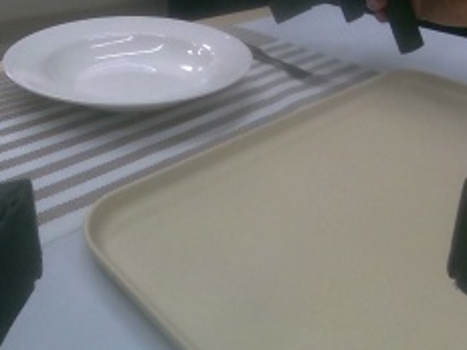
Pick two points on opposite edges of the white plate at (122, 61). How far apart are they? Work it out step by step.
Real size: about 20.6 cm
Edge pixels: (3, 63), (249, 63)
Size in the image = 249 - 3 = 246 px
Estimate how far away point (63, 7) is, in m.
1.564
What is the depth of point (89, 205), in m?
0.264
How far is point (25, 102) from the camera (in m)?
0.372
